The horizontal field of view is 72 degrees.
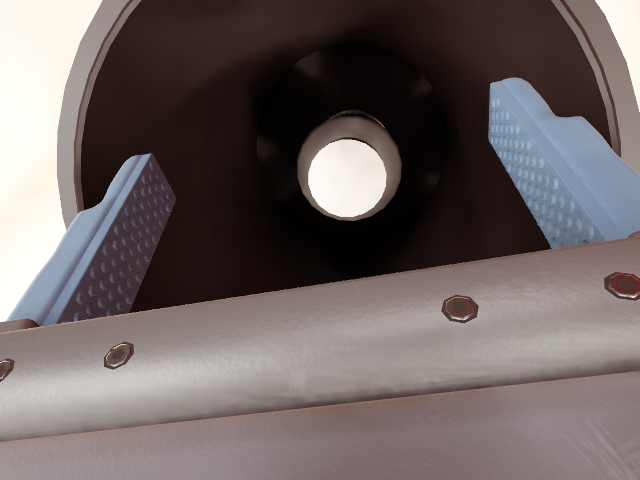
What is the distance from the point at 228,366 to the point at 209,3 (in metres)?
0.181

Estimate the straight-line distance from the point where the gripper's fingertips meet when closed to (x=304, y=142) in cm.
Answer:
13.8

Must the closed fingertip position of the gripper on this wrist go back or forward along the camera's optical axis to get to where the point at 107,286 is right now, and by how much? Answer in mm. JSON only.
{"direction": "back", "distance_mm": 35}

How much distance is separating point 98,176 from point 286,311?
157 mm

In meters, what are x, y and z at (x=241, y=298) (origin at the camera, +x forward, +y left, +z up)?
(0.070, 0.012, -0.009)

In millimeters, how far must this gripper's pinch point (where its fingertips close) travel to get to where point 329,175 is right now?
106

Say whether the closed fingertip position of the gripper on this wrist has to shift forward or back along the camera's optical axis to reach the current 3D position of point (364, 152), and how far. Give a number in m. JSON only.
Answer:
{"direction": "forward", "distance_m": 0.100}

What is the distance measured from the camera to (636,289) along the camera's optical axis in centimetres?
5.6

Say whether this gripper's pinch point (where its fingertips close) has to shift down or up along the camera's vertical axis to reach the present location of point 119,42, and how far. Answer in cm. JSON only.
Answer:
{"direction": "up", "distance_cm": 4.2}

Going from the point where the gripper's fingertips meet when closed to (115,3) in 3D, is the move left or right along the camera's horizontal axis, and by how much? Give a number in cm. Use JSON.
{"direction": "left", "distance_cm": 7.2}

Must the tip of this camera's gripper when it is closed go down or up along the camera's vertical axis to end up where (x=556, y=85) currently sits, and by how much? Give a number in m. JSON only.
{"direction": "up", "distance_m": 0.031}

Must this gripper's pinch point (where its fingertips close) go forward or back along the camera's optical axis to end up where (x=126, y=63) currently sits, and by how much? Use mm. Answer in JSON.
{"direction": "forward", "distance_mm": 28}

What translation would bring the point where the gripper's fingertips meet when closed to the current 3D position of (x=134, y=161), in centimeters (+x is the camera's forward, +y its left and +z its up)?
(-0.3, 6.1, -0.6)

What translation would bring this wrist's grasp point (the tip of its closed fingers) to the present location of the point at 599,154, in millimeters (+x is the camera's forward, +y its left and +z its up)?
(-52, -62, -13)

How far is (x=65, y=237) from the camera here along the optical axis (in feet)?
0.396

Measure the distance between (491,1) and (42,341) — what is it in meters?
0.191

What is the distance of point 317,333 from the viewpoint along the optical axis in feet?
0.203

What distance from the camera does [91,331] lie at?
0.072m

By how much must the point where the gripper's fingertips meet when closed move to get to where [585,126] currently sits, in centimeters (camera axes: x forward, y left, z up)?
(-4.3, -6.4, -0.5)

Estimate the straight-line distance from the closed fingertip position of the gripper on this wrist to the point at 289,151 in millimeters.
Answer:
280
